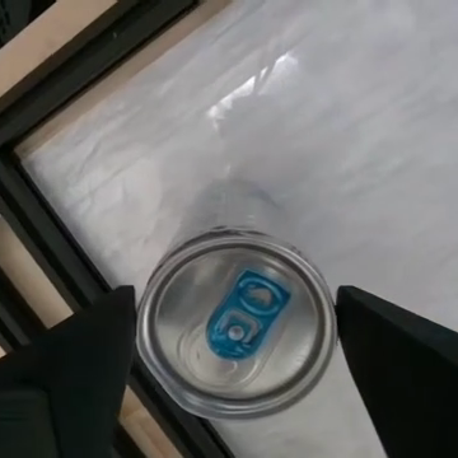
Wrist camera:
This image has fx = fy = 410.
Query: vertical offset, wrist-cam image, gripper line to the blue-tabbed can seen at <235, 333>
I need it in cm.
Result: down by 0.3 centimeters
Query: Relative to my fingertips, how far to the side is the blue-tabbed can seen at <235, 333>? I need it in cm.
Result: left by 0.1 centimeters
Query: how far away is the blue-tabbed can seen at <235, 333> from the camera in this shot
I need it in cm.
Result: 10.2 centimeters
